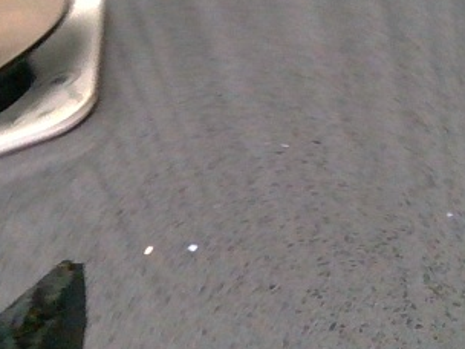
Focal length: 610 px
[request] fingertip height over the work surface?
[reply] 0.12 m
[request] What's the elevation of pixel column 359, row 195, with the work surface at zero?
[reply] 0.00 m
